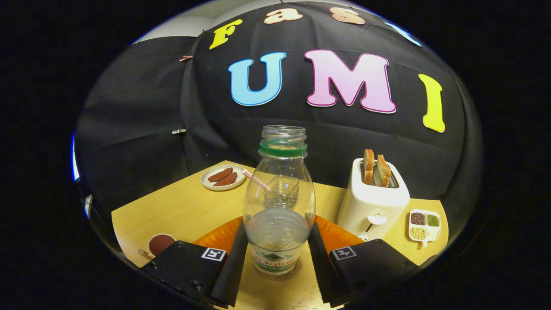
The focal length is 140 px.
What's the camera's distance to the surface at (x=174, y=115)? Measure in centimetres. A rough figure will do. The surface at (x=174, y=115) sits about 81 cm away.
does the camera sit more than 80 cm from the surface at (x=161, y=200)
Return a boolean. false
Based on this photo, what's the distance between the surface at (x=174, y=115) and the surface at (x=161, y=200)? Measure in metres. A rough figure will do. Somewhere around 0.77 m.
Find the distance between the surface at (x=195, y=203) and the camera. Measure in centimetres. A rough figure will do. The depth is 40 cm.
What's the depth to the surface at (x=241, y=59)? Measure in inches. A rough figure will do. The depth is 21 in.
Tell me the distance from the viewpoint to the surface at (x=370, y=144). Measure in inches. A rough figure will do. The surface at (x=370, y=144) sits about 17 in away.
